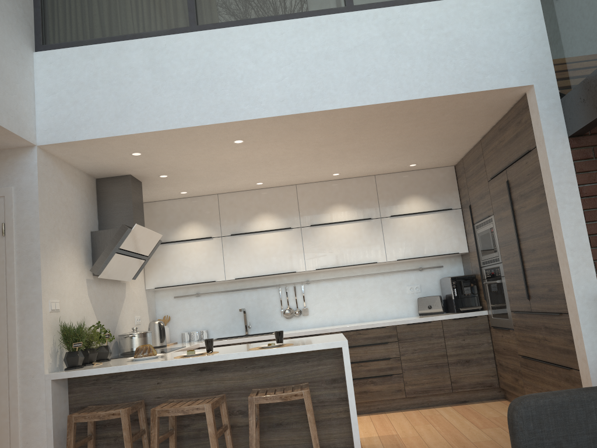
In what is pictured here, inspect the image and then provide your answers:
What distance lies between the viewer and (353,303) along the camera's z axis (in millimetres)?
5714

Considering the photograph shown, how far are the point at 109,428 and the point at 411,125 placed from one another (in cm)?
312

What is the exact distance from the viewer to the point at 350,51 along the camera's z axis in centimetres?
361

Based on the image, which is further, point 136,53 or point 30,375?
point 136,53

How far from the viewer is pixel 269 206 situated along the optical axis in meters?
5.59

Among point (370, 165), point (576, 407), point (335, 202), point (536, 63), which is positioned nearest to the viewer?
point (576, 407)

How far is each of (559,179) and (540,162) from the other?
7.9 inches

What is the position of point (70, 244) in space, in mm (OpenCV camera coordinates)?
(-1733, 157, 3925)

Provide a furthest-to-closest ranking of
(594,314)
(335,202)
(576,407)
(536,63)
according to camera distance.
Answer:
(335,202) → (536,63) → (594,314) → (576,407)

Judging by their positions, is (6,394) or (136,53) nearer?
(6,394)

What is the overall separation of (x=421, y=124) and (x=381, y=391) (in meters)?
2.57

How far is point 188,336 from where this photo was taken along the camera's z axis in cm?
561

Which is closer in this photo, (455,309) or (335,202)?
(455,309)

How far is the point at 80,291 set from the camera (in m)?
4.00

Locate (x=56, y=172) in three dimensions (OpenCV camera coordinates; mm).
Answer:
(-1798, -379, 3837)

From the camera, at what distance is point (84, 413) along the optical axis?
323 centimetres

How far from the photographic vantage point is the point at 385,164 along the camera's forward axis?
5.19 meters

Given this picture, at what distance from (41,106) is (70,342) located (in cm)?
166

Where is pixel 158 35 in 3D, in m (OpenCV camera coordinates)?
(-1.00, -1.35, 3.71)

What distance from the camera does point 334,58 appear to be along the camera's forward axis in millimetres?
3611

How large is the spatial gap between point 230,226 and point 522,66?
10.6 ft

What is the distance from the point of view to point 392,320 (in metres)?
5.24

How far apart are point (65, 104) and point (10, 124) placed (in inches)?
17.2
